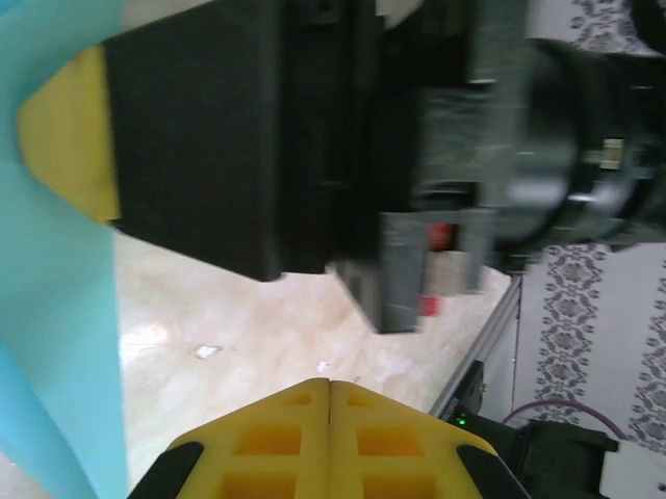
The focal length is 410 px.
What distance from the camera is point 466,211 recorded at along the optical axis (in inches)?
2.82

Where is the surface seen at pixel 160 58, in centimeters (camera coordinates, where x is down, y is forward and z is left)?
(-3.7, 7.6, 3.1)

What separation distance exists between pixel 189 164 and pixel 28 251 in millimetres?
58

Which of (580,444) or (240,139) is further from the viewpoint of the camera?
(580,444)

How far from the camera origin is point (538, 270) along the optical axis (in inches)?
23.82

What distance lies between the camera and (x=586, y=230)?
108mm

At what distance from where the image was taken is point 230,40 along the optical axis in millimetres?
76

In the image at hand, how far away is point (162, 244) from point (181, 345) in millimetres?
74

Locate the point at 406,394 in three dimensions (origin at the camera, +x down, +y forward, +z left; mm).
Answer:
(113, 326, -64)

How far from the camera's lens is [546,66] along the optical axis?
9.8cm

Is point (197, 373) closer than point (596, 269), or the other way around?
point (197, 373)

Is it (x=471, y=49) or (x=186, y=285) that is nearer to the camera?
(x=471, y=49)

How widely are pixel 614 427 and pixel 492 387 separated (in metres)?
0.210

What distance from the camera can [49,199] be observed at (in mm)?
107

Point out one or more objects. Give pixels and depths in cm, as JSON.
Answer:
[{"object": "dark housing", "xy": [199, 135], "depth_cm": 8.0}]

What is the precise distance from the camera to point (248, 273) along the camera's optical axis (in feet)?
0.290

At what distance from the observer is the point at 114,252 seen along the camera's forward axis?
0.123 m

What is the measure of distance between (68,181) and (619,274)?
0.640 metres
